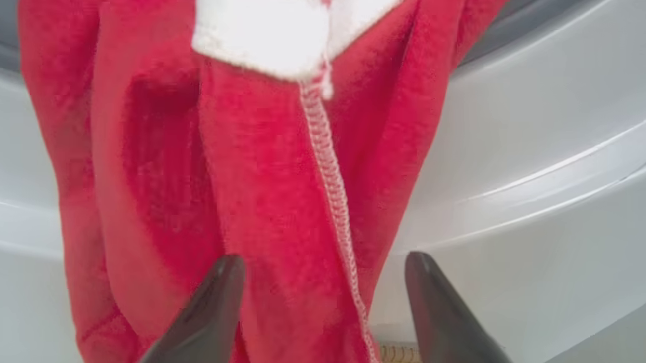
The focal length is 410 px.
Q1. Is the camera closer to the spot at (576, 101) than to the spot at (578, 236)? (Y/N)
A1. Y

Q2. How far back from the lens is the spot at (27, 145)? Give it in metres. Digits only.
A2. 0.148

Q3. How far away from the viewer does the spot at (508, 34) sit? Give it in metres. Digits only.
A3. 0.125

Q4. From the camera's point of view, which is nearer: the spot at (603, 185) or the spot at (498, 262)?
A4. spot at (603, 185)

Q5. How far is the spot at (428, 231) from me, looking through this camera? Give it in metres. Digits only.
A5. 0.185

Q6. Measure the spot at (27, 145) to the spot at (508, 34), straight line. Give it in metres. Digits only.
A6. 0.168

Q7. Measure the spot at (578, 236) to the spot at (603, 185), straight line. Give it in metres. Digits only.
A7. 0.033

